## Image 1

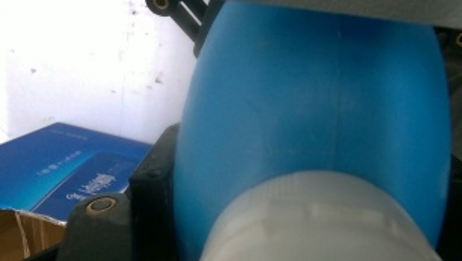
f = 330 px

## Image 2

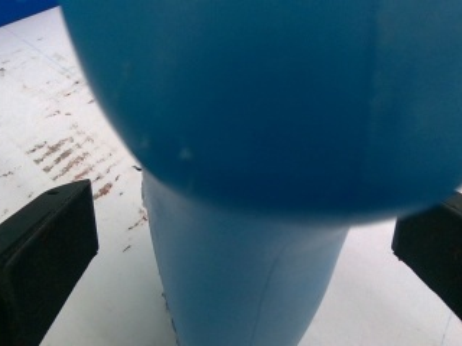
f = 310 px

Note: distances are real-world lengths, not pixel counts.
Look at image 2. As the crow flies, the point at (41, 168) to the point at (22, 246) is 167 mm.
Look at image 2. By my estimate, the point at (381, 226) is 190 mm from the camera.
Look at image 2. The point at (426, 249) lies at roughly 82 mm from the camera.
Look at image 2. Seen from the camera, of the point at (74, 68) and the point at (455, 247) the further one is the point at (74, 68).
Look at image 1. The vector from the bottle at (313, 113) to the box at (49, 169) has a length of 312 mm.
